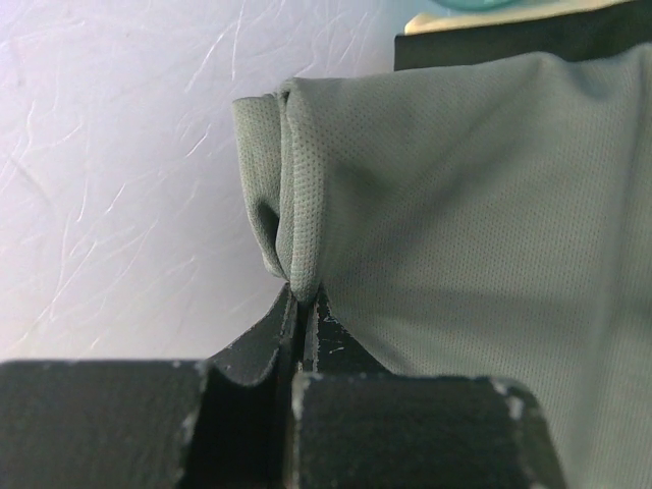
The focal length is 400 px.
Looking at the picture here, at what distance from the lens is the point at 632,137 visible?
0.164 meters

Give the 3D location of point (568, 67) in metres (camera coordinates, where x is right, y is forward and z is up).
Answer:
(0.106, 0.171, 0.078)

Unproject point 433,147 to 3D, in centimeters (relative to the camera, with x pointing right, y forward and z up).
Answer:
(4.0, 14.6, 3.7)

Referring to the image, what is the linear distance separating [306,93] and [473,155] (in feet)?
0.269

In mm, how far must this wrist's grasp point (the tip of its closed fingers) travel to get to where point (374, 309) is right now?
30

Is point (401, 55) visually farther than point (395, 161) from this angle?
Yes

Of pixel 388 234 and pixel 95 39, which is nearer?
pixel 388 234

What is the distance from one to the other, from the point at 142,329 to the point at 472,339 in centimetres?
18.1

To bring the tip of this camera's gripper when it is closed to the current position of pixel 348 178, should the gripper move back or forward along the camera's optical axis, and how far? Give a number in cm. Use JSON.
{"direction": "back", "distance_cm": 2.5}

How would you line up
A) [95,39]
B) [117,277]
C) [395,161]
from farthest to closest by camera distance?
[117,277] > [95,39] > [395,161]

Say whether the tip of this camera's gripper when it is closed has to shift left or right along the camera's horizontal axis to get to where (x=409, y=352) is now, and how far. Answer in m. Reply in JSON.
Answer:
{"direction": "right", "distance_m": 0.041}

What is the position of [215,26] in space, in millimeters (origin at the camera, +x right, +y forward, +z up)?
(-59, 215, 120)

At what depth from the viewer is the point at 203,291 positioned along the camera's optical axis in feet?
0.811

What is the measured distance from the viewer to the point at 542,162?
0.167 m

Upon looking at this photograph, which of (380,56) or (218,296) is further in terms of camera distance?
(380,56)

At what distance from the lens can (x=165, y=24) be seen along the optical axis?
0.661 ft

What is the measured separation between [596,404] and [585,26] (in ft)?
0.552

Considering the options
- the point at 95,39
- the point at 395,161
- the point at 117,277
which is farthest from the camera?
the point at 117,277

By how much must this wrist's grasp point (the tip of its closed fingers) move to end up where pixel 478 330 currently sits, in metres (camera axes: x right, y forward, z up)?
(0.071, 0.019, -0.018)

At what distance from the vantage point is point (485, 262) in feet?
0.542

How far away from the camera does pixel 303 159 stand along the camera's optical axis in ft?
0.360

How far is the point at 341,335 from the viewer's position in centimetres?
9.6

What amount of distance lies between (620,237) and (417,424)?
0.185 metres

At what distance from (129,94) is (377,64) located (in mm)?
165

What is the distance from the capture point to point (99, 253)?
209mm

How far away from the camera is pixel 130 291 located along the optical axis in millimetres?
223

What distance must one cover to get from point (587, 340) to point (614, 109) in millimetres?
98
